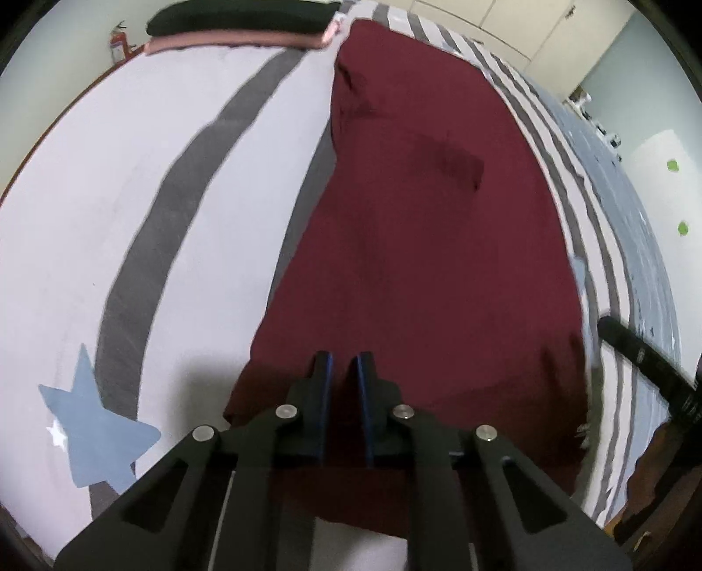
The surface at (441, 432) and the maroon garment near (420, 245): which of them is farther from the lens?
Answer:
the maroon garment near (420, 245)
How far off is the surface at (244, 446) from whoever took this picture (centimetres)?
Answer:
6.1 cm
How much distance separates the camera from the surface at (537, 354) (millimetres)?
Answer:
161 mm
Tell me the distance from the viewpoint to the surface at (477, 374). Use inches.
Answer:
5.9 in
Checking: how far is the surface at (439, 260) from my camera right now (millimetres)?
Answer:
168 mm
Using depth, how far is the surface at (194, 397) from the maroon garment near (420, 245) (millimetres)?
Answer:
160 mm
